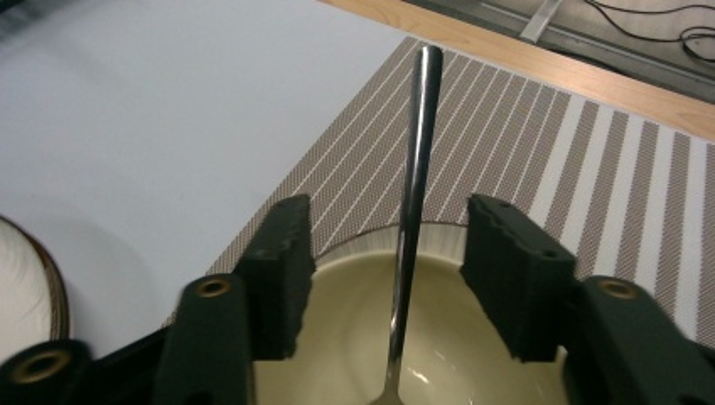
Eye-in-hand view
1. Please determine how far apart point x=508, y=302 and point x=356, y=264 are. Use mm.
71 millimeters.
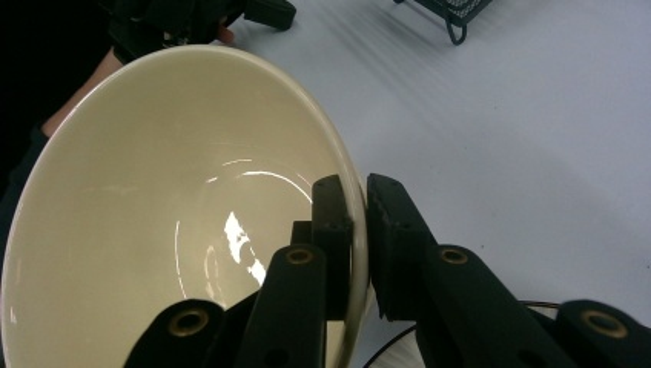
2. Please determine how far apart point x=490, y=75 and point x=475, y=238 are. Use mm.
103 millimeters.
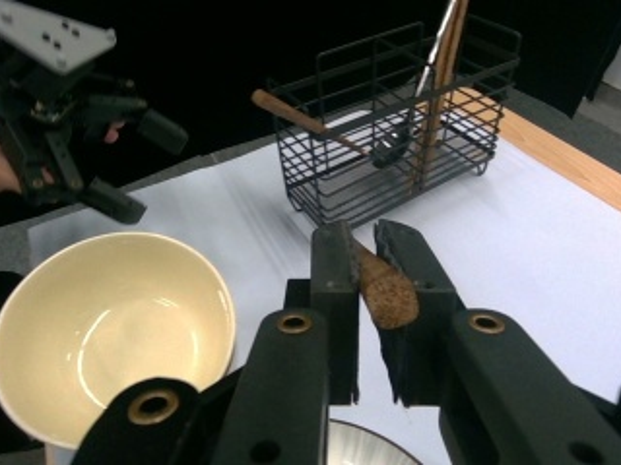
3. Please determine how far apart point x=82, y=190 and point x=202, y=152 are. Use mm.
1132 millimeters.
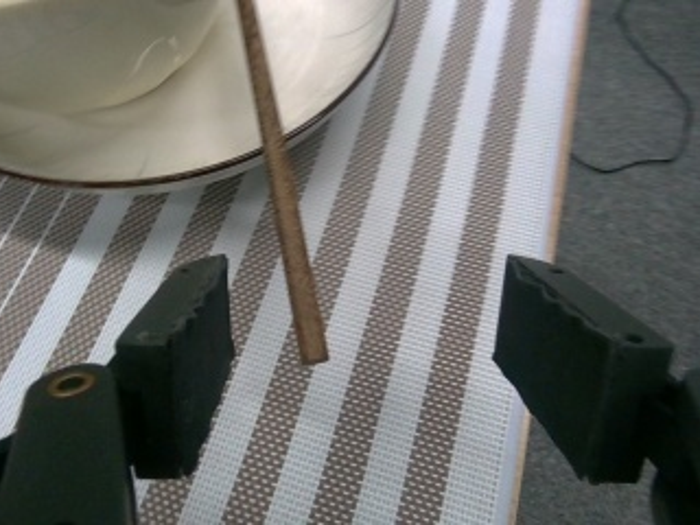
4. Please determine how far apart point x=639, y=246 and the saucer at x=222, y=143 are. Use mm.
932 millimeters.
